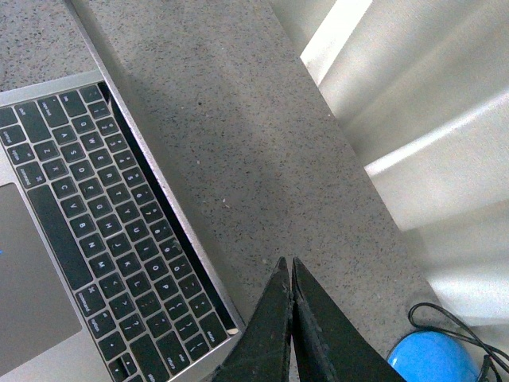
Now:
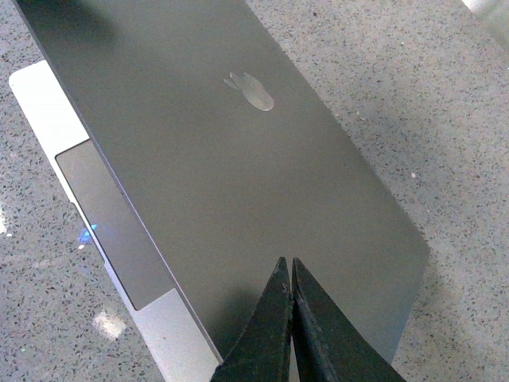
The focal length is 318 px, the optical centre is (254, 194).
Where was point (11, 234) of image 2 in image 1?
out of view
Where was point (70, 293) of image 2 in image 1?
out of view
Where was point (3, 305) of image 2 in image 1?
out of view
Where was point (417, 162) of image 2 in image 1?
[270, 250]
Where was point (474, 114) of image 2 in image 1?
[324, 209]
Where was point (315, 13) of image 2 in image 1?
[200, 103]
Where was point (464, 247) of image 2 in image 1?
hidden
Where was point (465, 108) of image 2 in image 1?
[317, 203]
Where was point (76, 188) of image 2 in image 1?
out of view
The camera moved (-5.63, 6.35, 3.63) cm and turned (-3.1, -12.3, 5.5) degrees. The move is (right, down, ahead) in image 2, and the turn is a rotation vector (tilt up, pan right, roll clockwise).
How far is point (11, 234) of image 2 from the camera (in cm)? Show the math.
Match in image 1: out of view, so can't triangulate
Estimated depth ~ 23.0 cm
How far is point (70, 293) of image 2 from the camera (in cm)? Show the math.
Match in image 1: out of view, so can't triangulate
Estimated depth ~ 22.3 cm
